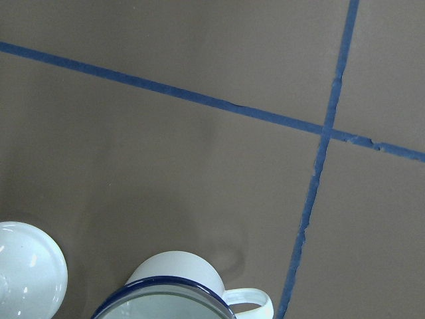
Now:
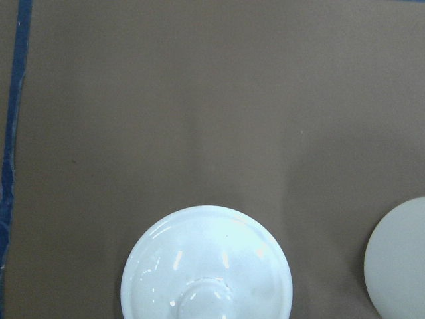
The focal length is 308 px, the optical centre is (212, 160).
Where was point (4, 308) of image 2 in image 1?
out of view
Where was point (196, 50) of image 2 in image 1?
[50, 112]
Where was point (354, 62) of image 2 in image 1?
[159, 144]
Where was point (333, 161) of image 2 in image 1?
[126, 210]
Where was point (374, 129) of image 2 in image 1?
[160, 195]
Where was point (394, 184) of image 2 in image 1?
[165, 236]
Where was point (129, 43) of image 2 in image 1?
[5, 97]
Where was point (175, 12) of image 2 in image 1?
[42, 82]
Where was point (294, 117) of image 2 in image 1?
[106, 175]
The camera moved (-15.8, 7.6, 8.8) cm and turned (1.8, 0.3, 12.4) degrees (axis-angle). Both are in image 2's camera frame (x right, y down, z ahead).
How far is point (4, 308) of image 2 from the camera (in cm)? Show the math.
Match in image 1: out of view, so can't triangulate
Depth ≈ 20.5 cm
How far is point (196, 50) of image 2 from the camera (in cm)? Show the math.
Match in image 1: (50, 112)
Lens distortion: small
Corrected for the turn = (50, 112) rotated by (-1.8, -0.3, -12.4) degrees = (43, 158)
Disparity in x = 43 − 196 = -153 px
Pixels from centre = 43 − 212 = -169 px
Depth = (focal length × move right − pixels from centre × move ahead) ÷ disparity = (308 × (-15.8) − (-169) × 8.8) ÷ (-153) = (-4866.4 − (-1487.2)) ÷ (-153) = -3379.2 ÷ (-153) = 22.1 cm
